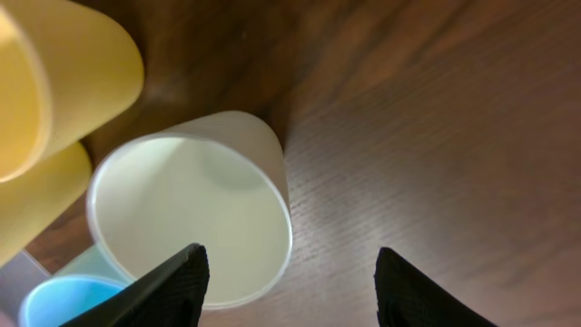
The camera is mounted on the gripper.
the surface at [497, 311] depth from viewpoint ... 22.0 centimetres.
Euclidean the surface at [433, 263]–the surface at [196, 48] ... 21.0 centimetres.
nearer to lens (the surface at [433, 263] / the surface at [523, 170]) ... The surface at [523, 170].
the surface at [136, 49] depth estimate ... 16.2 centimetres.
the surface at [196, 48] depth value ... 16.4 centimetres.
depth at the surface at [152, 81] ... 17.2 centimetres.
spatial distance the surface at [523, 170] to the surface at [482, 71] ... 6.9 centimetres.
